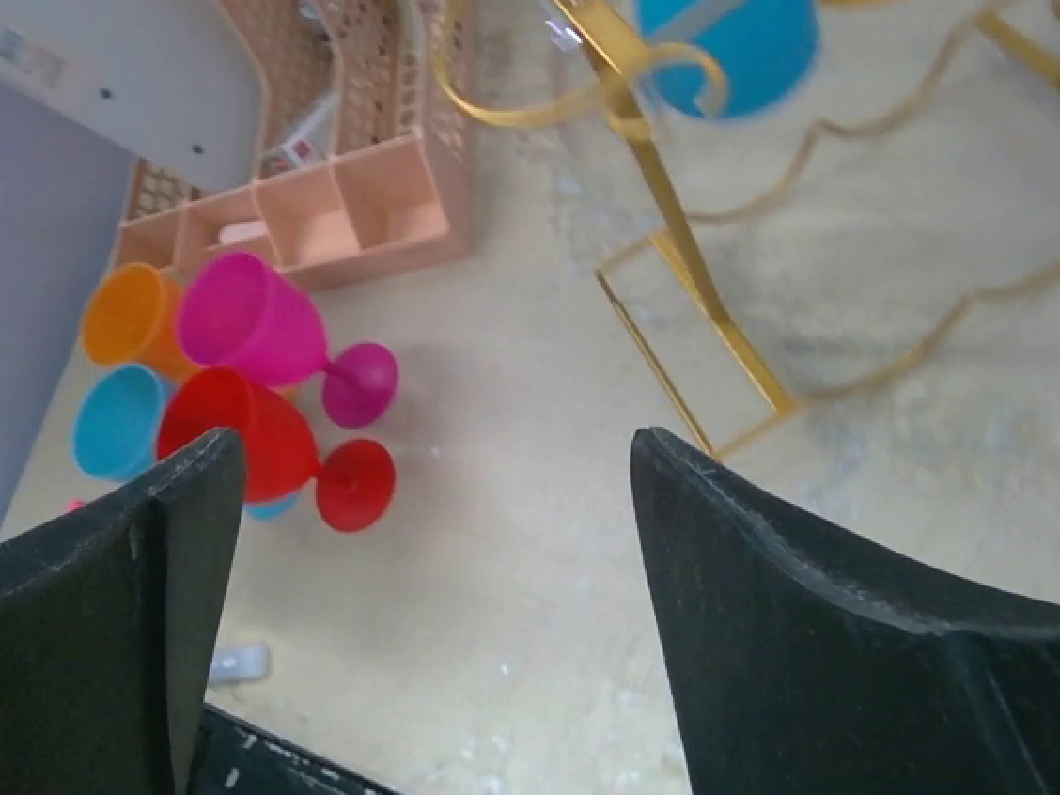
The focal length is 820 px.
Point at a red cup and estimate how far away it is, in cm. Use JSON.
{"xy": [217, 401], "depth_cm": 54.5}
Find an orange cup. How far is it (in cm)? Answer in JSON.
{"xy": [128, 320], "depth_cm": 63.3}
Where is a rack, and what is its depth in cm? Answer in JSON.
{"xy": [367, 213], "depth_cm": 68.9}
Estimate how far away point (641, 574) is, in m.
0.521
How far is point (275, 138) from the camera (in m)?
0.714
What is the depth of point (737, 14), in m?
0.343
